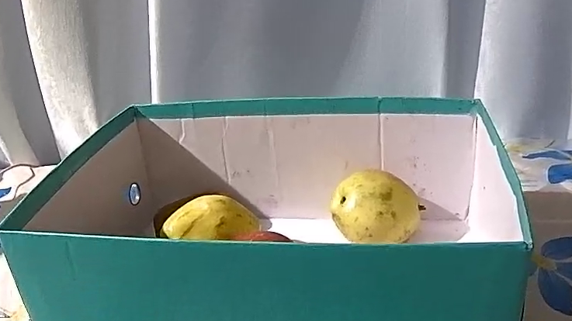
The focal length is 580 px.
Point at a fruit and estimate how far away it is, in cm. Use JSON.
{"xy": [376, 205], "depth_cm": 42.0}
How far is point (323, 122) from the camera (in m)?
0.45
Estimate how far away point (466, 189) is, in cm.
46.7
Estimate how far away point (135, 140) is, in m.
0.47
